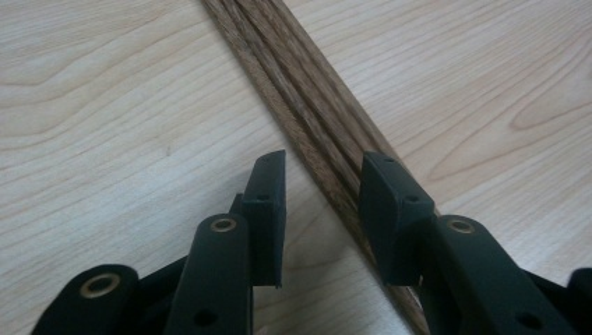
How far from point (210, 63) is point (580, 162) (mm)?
166 mm.

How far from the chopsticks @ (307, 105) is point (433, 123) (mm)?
56 mm.

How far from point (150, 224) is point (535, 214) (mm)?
146 mm.

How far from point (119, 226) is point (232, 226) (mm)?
61 mm.

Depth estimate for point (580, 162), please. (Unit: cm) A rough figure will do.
13 cm.

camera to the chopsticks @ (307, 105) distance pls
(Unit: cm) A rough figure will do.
13 cm.

